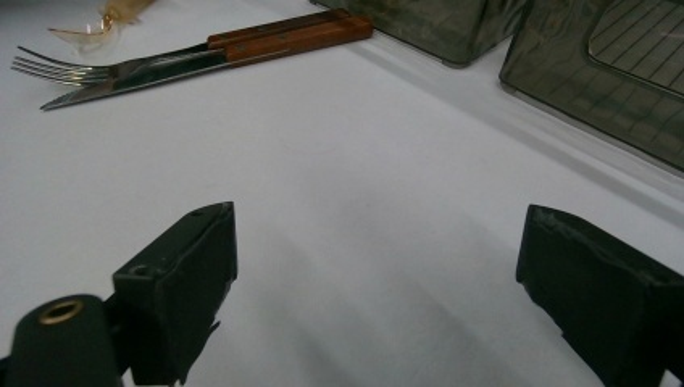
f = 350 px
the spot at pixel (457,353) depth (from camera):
0.111 m.
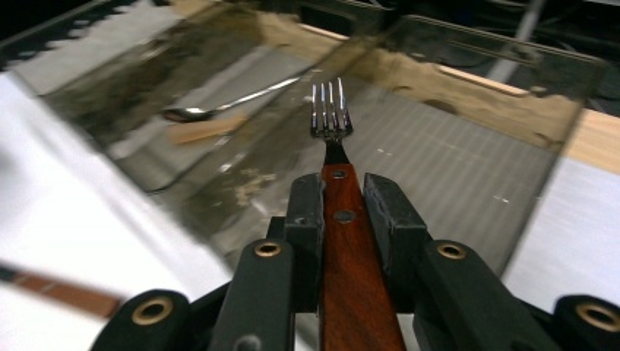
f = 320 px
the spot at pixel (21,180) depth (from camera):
0.327 m.
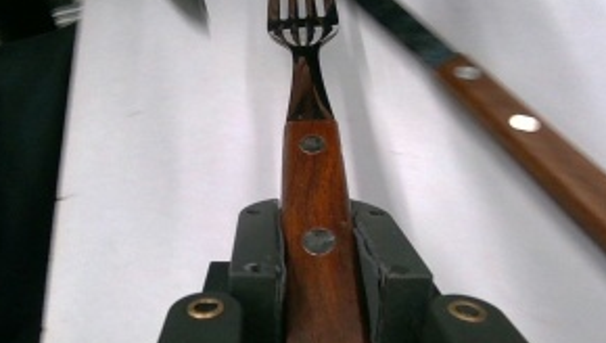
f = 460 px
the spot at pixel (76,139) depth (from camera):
0.180 m.
